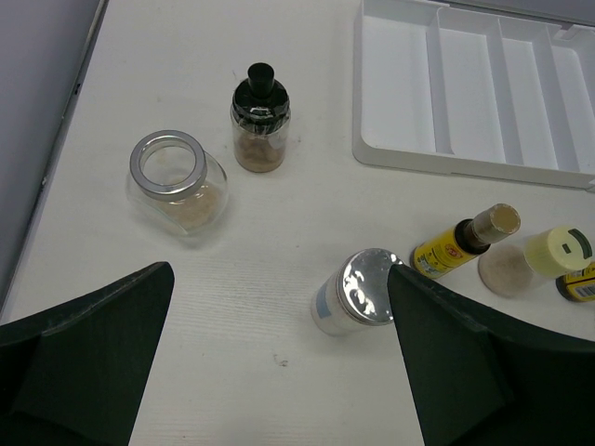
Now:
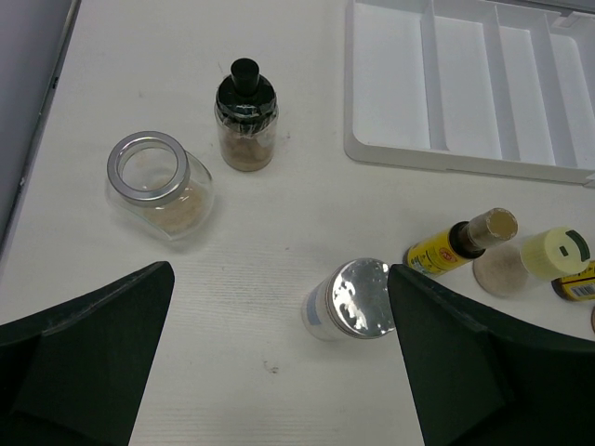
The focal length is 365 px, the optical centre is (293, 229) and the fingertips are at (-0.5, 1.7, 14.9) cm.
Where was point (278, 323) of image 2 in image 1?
[288, 318]
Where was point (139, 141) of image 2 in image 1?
[161, 139]
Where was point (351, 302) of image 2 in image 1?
[361, 289]
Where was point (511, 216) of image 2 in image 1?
[514, 212]
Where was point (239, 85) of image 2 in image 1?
[255, 87]
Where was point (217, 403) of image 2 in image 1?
[227, 395]
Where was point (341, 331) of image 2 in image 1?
[351, 318]
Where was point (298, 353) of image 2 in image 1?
[307, 347]
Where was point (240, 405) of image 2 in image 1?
[250, 397]
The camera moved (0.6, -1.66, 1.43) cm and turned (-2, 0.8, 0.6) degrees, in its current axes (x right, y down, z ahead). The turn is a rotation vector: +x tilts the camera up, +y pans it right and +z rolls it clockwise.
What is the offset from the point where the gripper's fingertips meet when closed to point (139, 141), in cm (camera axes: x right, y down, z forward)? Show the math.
Same point in image 1: (161, 139)
Lens distortion: small
Corrected for the turn = (161, 139) rotated by (2, -0.8, -0.6) degrees = (153, 126)
Disparity in y = 126 - 141 = -15 px
Pixels from centre = 126 - 229 = -103 px
Depth = (focal length * move down - pixels from centre * move ahead) / disparity = (365 * (-1.66) - (-103) * 1.43) / (-15) = (-605.9 - (-147.29)) / (-15) = -458.61 / (-15) = 30.6 cm
Right of the camera = (x - centre x) * depth / focal length = (139 - 293) * 30.6 / 365 = -12.9 cm
Down from the camera = (y - centre y) * depth / focal length = (141 - 229) * 30.6 / 365 = -7.4 cm
Offset = (right, down, depth) - fingertips = (-12.9, -7.4, 30.6) - (-0.5, 1.7, 14.9) = (-12.4, -9.1, 15.7) cm
Is that point where the fingertips would close? no
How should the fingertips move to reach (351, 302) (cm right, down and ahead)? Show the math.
Same point in image 1: (361, 289)
Lens distortion: small
Corrected for the turn = (361, 289) rotated by (2, -0.8, -0.6) degrees = (356, 275)
Disparity in y = 275 - 302 = -27 px
Pixels from centre = 275 - 229 = 46 px
Depth = (focal length * move down - pixels from centre * move ahead) / disparity = (365 * (-1.66) - 46 * 1.43) / (-27) = (-605.9 - 65.78) / (-27) = -671.68 / (-27) = 24.9 cm
Right of the camera = (x - centre x) * depth / focal length = (351 - 293) * 24.9 / 365 = 4.0 cm
Down from the camera = (y - centre y) * depth / focal length = (302 - 229) * 24.9 / 365 = 5.0 cm
Offset = (right, down, depth) - fingertips = (4.0, 5.0, 24.9) - (-0.5, 1.7, 14.9) = (4.5, 3.3, 10.0) cm
Is that point where the fingertips would close? no
